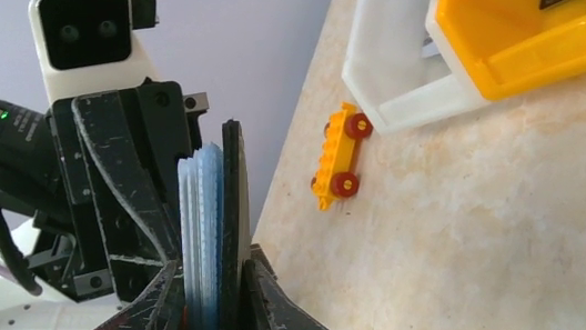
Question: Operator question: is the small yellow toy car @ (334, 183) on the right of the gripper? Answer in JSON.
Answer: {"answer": true}

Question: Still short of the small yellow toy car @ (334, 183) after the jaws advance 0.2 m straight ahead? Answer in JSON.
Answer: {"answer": true}

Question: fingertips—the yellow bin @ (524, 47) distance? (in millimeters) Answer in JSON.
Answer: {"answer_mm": 242}

